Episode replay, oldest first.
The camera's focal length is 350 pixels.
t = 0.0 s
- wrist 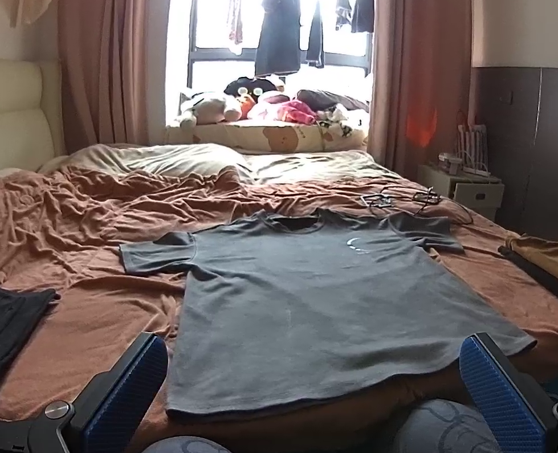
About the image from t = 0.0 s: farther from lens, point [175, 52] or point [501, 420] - point [175, 52]
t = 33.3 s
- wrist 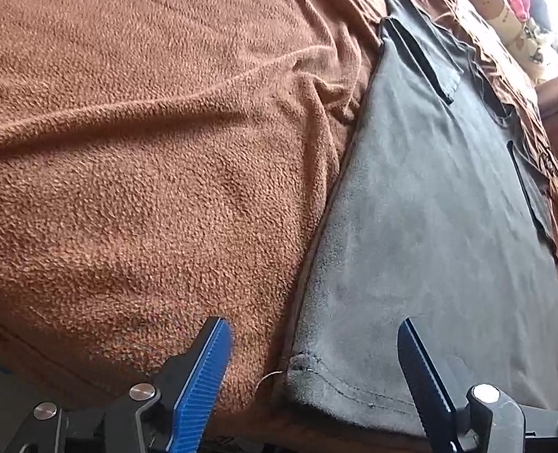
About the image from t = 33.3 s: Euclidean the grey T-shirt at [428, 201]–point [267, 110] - 13.8cm
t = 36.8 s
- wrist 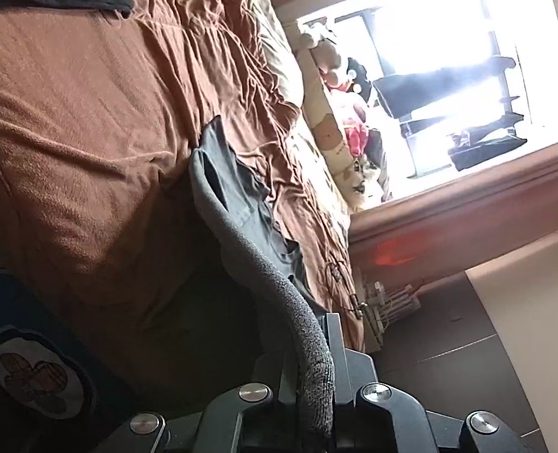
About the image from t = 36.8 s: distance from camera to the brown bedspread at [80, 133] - 28.2cm
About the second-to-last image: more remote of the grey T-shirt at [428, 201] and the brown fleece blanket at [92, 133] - the grey T-shirt
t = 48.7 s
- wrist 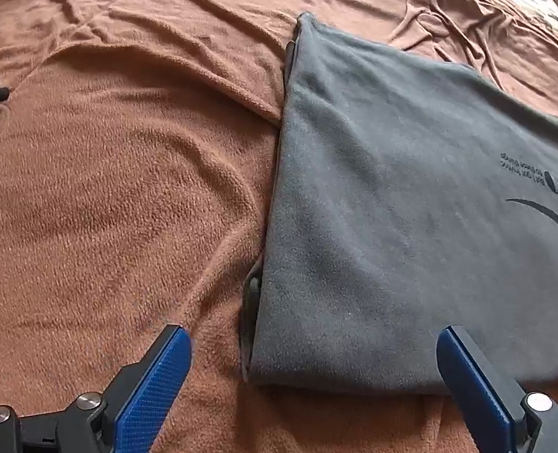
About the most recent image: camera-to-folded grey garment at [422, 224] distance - 21.0cm
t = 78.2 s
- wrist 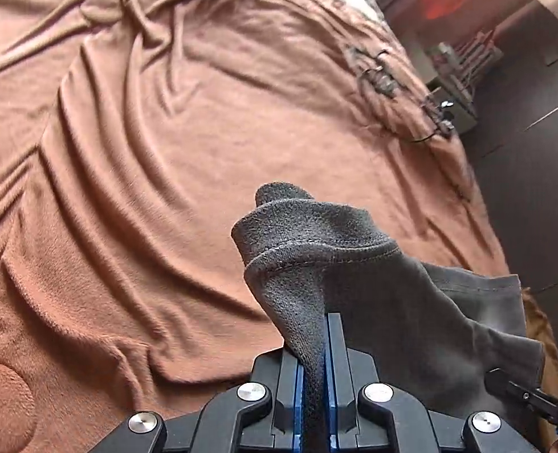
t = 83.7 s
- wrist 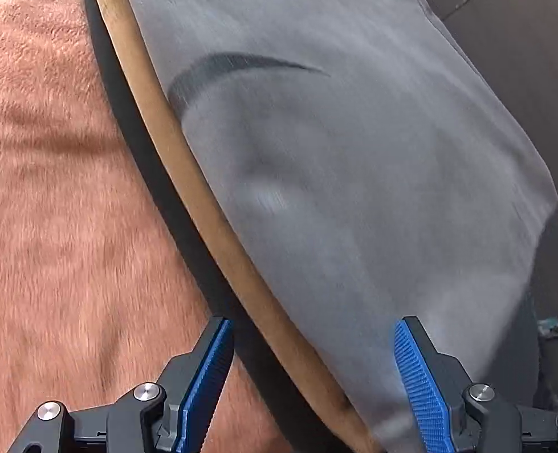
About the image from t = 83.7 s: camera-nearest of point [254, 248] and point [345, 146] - point [254, 248]
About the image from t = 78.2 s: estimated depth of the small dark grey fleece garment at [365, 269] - 12.3cm
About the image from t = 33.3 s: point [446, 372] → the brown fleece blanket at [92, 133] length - 13.4cm
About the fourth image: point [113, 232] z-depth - 17.8cm
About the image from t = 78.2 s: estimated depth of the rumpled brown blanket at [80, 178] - 21.3cm
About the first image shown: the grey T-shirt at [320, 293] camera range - 62.7cm
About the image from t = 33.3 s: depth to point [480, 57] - 57.9cm
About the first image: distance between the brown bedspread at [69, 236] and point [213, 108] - 132.1cm
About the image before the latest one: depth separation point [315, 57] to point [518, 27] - 85.7cm
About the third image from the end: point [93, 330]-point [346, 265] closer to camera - point [93, 330]
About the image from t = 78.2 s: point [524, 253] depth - 126.8cm
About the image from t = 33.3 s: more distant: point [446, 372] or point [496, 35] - point [496, 35]
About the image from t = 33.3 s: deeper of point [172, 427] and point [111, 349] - point [111, 349]
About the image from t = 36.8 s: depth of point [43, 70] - 24.4cm
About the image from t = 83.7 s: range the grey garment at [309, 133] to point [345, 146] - 1.6cm
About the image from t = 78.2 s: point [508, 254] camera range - 133.2cm
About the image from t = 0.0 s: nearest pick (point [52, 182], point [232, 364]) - point [232, 364]
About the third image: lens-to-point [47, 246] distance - 22.5cm
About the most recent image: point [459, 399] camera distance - 6.8cm
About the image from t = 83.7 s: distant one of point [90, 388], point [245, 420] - point [245, 420]
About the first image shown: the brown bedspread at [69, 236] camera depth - 84.5cm
